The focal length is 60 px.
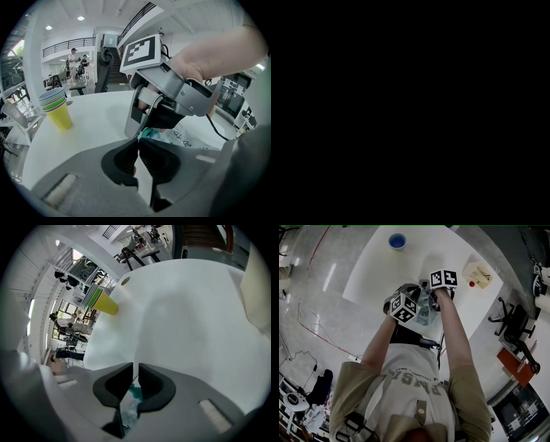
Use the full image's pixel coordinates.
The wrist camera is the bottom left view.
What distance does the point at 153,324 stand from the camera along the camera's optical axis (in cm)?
12.9

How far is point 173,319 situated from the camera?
10.8cm

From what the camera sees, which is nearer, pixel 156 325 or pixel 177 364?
pixel 177 364

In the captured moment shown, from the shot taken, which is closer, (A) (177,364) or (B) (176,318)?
(A) (177,364)

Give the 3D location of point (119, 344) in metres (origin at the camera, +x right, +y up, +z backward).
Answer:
(-0.049, -0.034, -0.170)

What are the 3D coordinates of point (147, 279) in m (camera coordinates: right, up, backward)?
(0.034, 0.180, -0.181)

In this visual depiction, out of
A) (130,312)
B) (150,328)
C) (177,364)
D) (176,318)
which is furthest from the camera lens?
(130,312)

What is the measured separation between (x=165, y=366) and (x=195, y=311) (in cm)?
11.0

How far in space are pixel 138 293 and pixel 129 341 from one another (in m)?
0.150

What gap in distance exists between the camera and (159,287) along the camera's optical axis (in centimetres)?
14.5

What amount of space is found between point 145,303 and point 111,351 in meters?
0.165

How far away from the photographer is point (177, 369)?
8.3cm

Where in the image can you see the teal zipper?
[135,391]

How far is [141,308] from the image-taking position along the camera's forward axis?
16.1 cm

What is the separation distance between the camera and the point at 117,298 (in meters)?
0.253

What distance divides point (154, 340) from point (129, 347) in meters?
0.063

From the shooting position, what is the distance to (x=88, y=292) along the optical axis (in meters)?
0.126

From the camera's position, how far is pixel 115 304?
0.682ft
